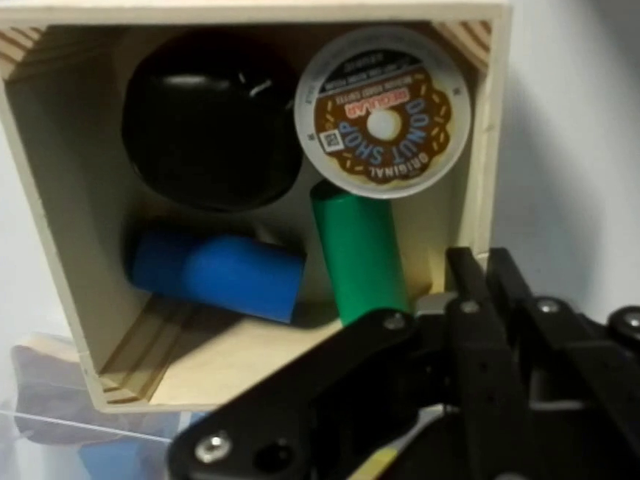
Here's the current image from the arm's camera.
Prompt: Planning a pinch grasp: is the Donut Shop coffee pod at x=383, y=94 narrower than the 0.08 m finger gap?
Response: yes

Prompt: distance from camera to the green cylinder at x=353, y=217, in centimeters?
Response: approx. 19.0 cm

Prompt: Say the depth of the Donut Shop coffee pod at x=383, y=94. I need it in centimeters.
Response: approx. 14.9 cm

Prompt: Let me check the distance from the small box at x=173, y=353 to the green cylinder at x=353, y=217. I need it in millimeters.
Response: approx. 89 mm

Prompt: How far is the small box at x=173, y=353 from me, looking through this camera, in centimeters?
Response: approx. 20.7 cm

